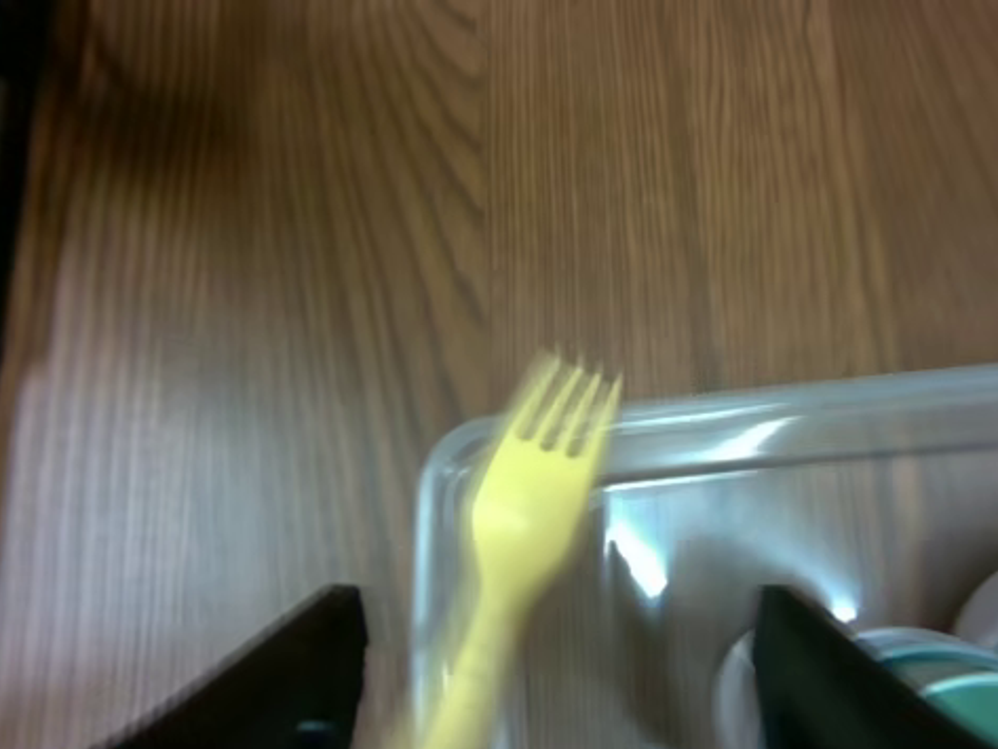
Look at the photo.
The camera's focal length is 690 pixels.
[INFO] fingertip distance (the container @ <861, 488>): 205 millimetres
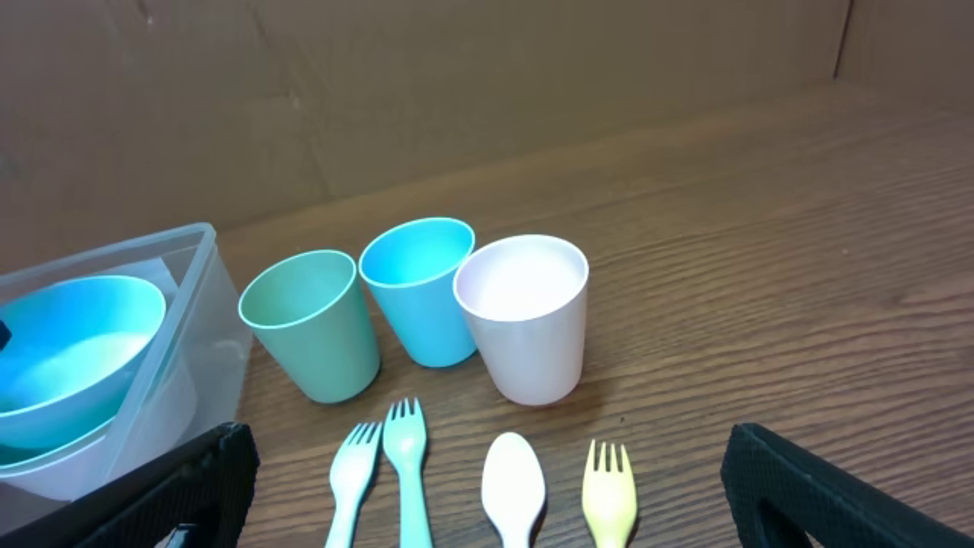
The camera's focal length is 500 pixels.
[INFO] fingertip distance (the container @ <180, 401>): 262 millimetres
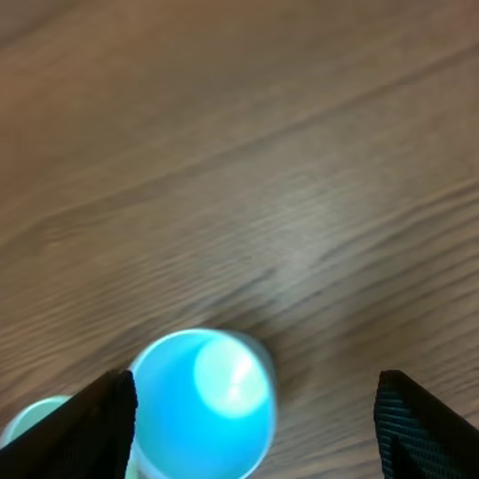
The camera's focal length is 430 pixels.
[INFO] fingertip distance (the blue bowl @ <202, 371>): 171 millimetres
